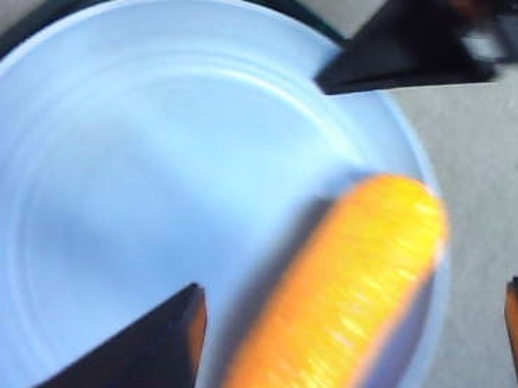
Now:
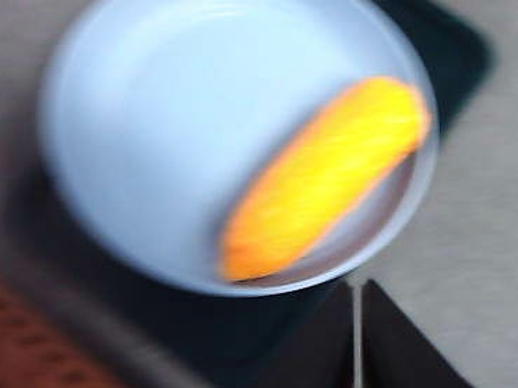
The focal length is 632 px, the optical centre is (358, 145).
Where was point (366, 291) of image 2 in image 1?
on the gripper
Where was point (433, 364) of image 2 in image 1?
on the gripper
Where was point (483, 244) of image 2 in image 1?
hidden
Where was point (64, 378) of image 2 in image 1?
out of view
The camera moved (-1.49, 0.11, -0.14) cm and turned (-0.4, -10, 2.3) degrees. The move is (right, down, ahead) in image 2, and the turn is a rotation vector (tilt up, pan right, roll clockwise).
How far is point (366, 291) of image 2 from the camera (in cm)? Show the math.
Same point in image 1: it moves with the camera, so can't triangulate
Depth by eye ≈ 11.4 cm
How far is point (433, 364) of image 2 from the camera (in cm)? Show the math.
Same point in image 1: it moves with the camera, so can't triangulate
Depth by eye ≈ 8.8 cm
